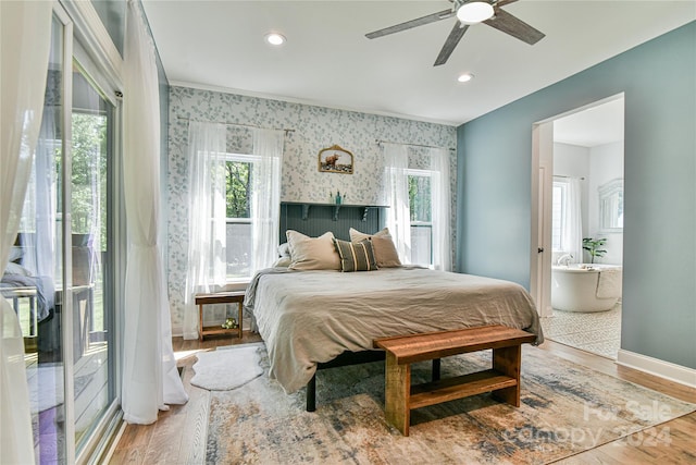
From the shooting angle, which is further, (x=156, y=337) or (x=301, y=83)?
(x=301, y=83)

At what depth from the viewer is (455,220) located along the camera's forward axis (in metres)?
5.11

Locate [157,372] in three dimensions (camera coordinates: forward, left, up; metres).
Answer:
(1.96, 1.11, -0.82)

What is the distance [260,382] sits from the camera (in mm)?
2527

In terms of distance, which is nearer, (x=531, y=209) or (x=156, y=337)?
(x=156, y=337)

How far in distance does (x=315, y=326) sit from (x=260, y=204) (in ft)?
7.30

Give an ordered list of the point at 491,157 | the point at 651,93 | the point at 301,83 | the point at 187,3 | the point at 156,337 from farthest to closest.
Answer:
the point at 491,157, the point at 301,83, the point at 651,93, the point at 187,3, the point at 156,337

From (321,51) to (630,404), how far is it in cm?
352

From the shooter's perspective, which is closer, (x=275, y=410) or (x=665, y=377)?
(x=275, y=410)

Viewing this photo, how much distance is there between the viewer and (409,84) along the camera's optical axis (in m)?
3.67

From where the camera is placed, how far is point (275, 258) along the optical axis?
12.9 ft

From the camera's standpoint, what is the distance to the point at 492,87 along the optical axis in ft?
12.3

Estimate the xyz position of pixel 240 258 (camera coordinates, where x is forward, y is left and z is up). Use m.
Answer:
(3.96, 1.26, -0.31)

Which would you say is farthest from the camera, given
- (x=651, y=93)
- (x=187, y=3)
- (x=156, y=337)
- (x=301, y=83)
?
(x=301, y=83)

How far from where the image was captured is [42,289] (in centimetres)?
129

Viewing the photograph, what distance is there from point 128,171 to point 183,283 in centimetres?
210

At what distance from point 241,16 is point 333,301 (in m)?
2.19

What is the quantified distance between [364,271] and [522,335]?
1592 mm

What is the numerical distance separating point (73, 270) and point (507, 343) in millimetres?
2415

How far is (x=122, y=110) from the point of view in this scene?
2.02 m

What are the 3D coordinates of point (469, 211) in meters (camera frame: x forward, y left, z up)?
(4.95, -1.78, 0.30)

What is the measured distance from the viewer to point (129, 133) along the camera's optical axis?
1.90m

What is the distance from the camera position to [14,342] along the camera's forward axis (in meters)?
0.85
